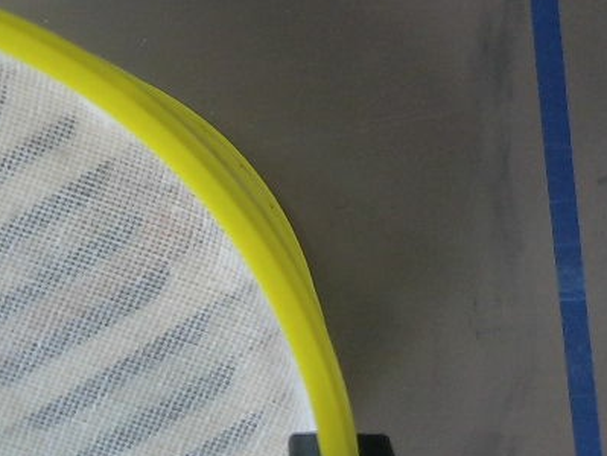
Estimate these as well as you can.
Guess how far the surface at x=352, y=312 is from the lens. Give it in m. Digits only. 0.262
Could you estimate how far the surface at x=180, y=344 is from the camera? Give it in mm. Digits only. 170
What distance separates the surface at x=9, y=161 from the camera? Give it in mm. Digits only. 164
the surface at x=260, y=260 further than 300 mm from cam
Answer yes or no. No
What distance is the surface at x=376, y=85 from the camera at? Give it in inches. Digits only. 9.9
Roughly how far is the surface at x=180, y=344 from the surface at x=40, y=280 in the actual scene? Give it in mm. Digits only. 37
